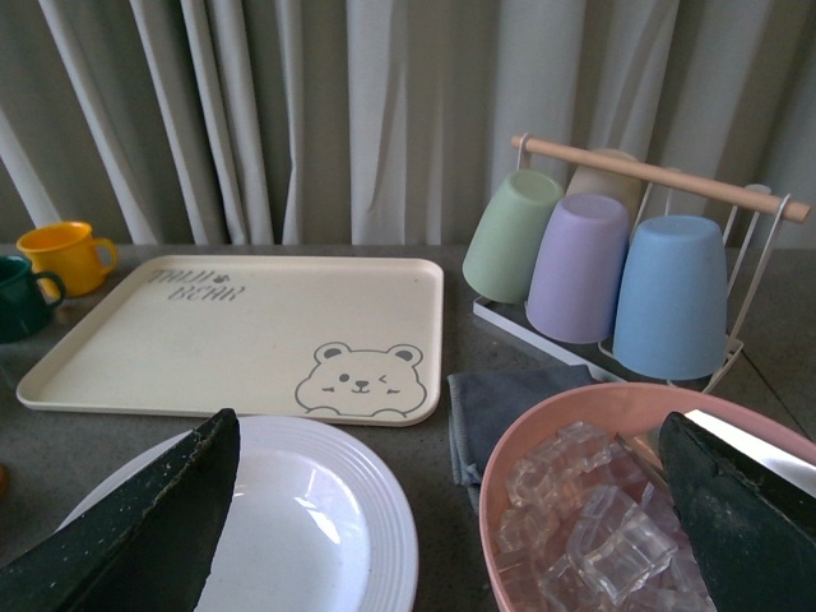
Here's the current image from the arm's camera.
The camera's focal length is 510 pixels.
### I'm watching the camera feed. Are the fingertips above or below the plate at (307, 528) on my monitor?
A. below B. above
B. above

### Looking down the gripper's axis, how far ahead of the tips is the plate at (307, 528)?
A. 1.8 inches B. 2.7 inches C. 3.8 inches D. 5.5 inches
D. 5.5 inches

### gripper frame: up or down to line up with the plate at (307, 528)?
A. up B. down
B. down

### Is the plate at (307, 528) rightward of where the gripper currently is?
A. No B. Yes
A. No

